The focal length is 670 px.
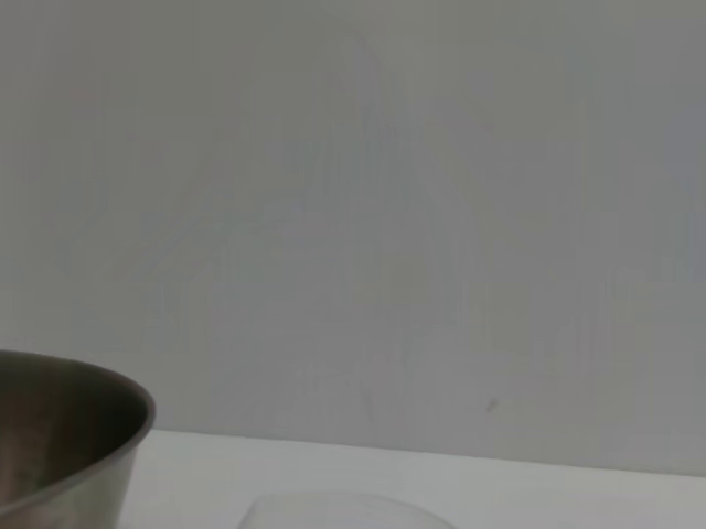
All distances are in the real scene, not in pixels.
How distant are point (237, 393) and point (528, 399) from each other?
0.673 ft

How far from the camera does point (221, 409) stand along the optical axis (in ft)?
1.589

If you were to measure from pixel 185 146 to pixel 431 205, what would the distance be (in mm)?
173

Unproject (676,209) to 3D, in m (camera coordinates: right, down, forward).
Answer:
(0.203, -0.036, 0.433)

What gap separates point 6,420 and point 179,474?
14.9 centimetres

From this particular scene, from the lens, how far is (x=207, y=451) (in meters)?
0.457

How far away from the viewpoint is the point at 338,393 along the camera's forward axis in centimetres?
47.4

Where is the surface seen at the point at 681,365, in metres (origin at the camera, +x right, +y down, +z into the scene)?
(0.213, 0.066, 0.448)

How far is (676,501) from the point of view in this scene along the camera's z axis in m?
0.420

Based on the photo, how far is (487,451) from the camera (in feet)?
1.542

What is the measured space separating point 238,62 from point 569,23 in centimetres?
21.4

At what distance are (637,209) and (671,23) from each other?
11.6 cm

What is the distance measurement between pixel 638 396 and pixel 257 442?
26.4 centimetres

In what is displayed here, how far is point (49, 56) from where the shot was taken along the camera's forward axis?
46.0cm

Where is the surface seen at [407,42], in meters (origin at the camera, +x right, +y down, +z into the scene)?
(0.030, -0.145, 0.434)

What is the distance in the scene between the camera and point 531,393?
461mm

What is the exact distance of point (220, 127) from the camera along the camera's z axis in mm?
454

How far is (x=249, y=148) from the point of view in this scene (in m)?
0.454
